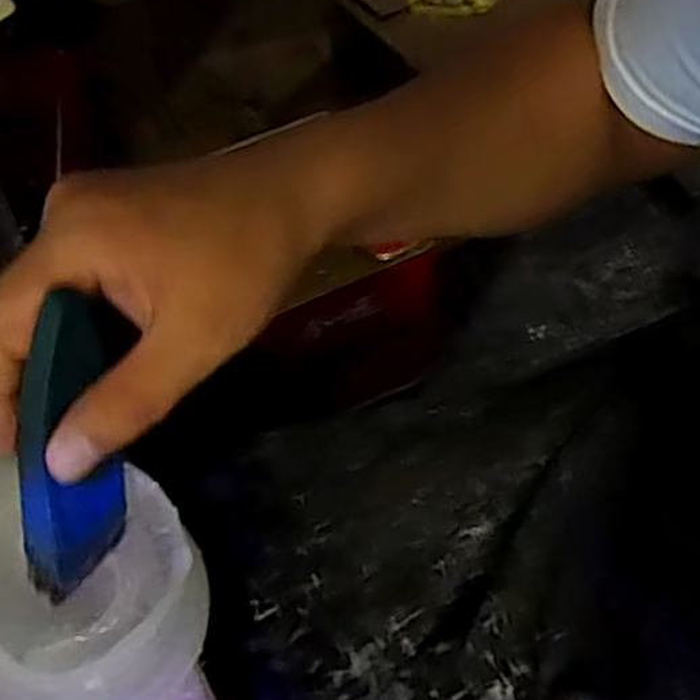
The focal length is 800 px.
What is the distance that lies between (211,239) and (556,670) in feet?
0.903

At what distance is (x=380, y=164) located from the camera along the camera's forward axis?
0.990 ft

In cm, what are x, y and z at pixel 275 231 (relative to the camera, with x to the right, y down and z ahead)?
(-2.5, -3.9, 26.4)

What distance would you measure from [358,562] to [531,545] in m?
0.092

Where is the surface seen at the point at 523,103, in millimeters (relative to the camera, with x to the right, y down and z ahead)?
(77, -110, 356)

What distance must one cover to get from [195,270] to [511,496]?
0.253 m

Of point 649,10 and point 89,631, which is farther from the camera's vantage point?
point 649,10

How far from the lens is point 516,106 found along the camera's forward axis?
0.355 meters

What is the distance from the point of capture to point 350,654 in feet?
1.361

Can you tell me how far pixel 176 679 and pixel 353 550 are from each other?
14.4cm

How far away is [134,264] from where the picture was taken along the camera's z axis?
0.240 metres

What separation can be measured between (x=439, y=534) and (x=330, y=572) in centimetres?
6.3

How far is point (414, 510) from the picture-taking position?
455mm

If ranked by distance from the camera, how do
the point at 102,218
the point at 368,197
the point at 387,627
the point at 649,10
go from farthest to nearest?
the point at 387,627 → the point at 649,10 → the point at 368,197 → the point at 102,218

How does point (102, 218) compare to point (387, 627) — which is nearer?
point (102, 218)

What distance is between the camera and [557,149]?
0.374 meters

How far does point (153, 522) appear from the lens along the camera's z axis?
1.049 ft

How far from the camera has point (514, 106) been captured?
354mm

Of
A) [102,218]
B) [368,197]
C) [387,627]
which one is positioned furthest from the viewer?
[387,627]

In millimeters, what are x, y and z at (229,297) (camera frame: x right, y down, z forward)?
(-39, -17, 257)

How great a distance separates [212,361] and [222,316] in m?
0.015

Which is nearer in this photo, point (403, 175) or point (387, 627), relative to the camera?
point (403, 175)

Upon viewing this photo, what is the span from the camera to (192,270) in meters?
0.248
